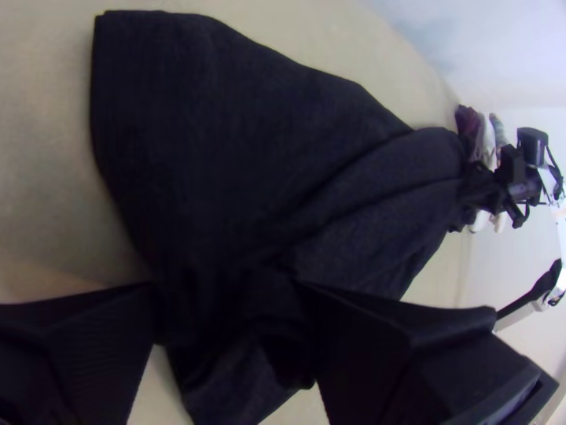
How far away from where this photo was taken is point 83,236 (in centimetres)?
7.6

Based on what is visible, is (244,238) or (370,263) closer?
(244,238)

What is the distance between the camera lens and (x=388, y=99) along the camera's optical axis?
239 millimetres

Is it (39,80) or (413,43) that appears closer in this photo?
(39,80)

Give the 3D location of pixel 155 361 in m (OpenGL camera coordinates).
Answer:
(-0.051, -0.063, -0.092)

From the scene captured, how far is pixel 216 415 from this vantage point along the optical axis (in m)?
0.10

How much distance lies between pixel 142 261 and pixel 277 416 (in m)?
0.15

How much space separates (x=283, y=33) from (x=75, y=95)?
12.3 cm

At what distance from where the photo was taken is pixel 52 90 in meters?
0.06

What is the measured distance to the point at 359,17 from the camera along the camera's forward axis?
0.709 ft

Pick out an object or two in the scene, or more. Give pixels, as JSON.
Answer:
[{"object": "t-shirt", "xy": [223, 142]}]

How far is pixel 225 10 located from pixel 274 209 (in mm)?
108

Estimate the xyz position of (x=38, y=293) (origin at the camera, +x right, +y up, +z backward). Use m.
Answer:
(-0.083, -0.029, -0.063)

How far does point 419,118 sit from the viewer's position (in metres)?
0.31

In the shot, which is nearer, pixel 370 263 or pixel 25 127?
pixel 25 127

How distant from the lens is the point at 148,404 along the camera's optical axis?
8.9 centimetres

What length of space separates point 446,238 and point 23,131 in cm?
55.1

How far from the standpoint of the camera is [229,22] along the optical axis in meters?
0.11
